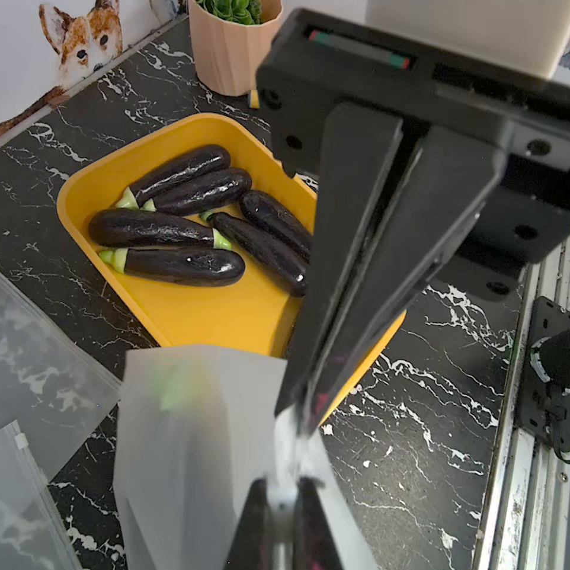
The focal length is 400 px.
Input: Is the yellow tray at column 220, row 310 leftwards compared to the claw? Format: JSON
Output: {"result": true}
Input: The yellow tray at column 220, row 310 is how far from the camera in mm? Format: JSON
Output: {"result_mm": 457}
